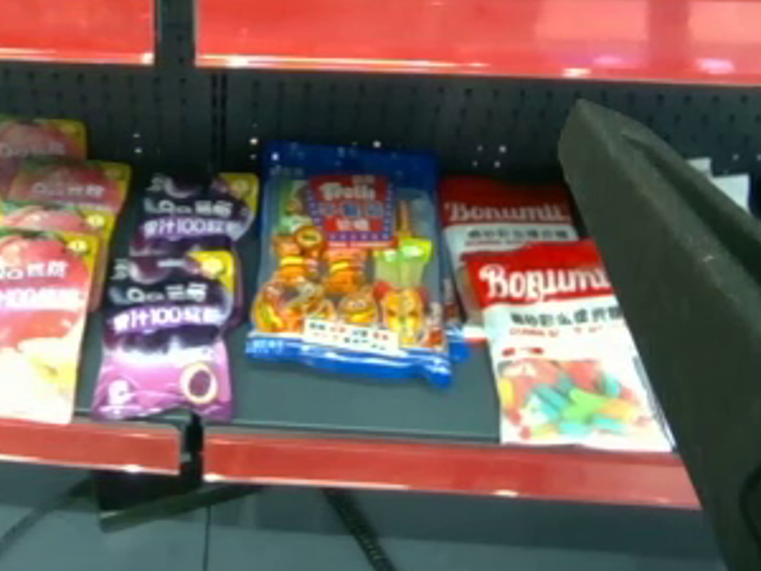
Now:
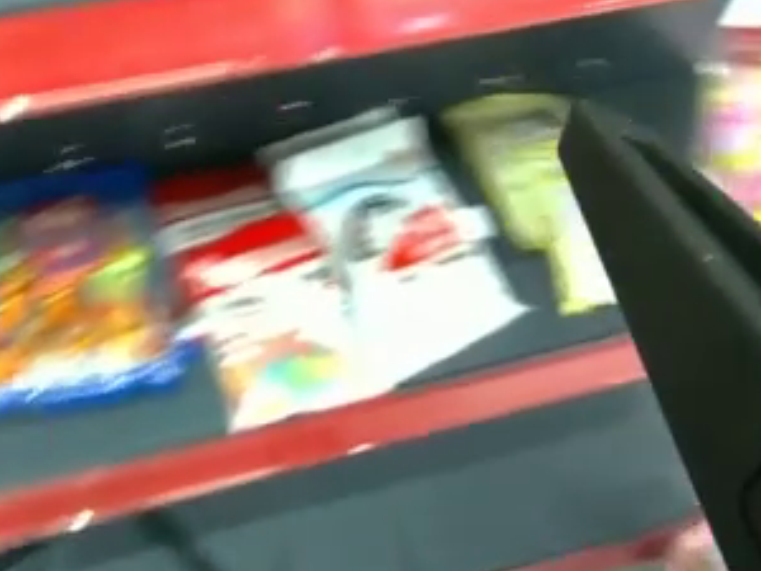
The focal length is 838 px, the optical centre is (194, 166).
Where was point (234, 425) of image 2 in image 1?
[507, 436]
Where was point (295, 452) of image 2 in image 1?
[560, 483]
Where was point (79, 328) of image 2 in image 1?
[360, 301]
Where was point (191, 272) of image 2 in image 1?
[479, 276]
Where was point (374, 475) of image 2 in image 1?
[589, 537]
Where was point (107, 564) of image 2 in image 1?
[296, 536]
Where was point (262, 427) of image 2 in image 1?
[536, 447]
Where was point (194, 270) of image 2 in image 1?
[482, 275]
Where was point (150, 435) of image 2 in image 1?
[414, 422]
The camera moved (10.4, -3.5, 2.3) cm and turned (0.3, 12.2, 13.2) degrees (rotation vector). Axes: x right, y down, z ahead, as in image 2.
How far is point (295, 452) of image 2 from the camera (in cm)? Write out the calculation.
Match in image 1: (560, 483)
Lens distortion: small
Corrected for the turn = (560, 483) rotated by (-0.3, -12.2, -13.2) degrees = (422, 399)
Shift in x = 422 - 295 = 127 px
Pixels from centre = 422 - 194 = 228 px
Depth = (focal length * move right - pixels from centre * move ahead) / shift = (838 * 10.4 - 228 * 2.3) / 127 = (8715.2 - 524.4) / 127 = 8190.8 / 127 = 64.5 cm
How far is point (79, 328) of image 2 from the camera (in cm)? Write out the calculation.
Match in image 1: (360, 301)
Lens distortion: small
Corrected for the turn = (360, 301) rotated by (-0.3, -12.2, -13.2) degrees = (207, 282)
Shift in x = 207 - 79 = 128 px
Pixels from centre = 207 - 194 = 13 px
Depth = (focal length * move right - pixels from centre * move ahead) / shift = (838 * 10.4 - 13 * 2.3) / 128 = (8715.2 - 29.9) / 128 = 8685.3 / 128 = 67.9 cm
